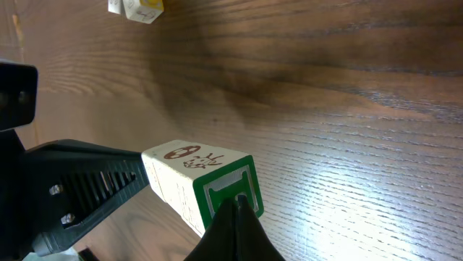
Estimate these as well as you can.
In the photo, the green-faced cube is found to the left of the gripper.
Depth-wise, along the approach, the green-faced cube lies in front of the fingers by 1 centimeter.
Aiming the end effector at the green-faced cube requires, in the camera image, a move up.
